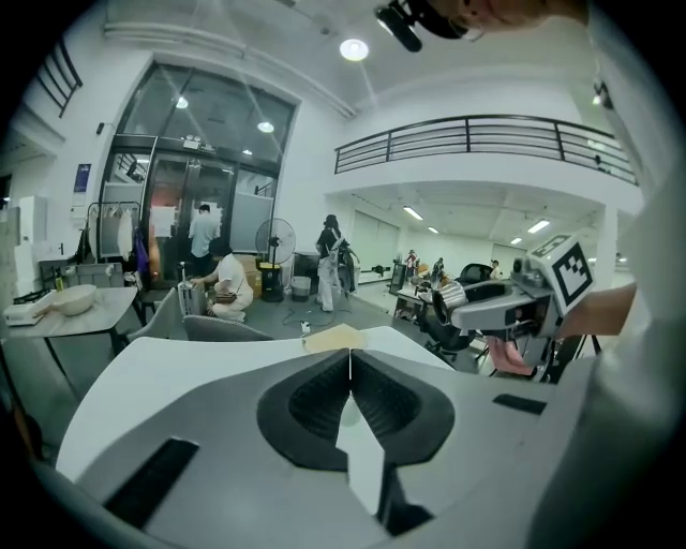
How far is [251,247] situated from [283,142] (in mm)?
2740

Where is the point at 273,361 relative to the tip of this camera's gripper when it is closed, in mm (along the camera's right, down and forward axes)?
(-264, 261, 392)

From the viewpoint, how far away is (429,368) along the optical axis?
72 mm

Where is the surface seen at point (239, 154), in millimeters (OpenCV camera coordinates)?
(-2356, -2623, 2705)

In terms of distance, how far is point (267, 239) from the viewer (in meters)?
3.168

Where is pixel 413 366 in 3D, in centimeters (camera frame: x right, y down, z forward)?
(3.6, 5.1, 7.7)

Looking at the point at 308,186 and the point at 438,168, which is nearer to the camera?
the point at 438,168

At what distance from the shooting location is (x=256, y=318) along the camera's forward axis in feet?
7.526

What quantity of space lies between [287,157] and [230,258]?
2.791 metres

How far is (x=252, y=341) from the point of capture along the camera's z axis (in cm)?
58.3

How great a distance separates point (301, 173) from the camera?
339.9 cm

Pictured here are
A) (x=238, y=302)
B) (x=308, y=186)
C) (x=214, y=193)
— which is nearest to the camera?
(x=238, y=302)

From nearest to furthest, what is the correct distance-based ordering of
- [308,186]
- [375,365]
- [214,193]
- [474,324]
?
1. [375,365]
2. [474,324]
3. [214,193]
4. [308,186]

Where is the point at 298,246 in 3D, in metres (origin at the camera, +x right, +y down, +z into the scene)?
(-1.139, -0.653, 3.738)

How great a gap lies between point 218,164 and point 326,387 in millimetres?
4349

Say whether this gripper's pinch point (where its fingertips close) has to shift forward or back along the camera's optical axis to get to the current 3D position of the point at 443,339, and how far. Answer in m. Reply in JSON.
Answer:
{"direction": "forward", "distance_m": 1.288}

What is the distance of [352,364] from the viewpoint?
3.78 inches

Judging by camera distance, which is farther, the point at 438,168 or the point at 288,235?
the point at 288,235

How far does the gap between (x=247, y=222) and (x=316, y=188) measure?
186.3cm

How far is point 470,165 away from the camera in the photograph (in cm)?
186.9

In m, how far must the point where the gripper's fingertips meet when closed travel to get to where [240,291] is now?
2.290

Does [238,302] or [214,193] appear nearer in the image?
[238,302]

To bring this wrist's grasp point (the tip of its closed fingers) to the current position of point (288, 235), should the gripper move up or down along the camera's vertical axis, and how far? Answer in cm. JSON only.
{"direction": "up", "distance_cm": 85.6}

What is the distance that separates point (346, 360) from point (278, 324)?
98.85 inches

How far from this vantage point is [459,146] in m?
1.975

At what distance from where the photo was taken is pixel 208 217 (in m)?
2.254
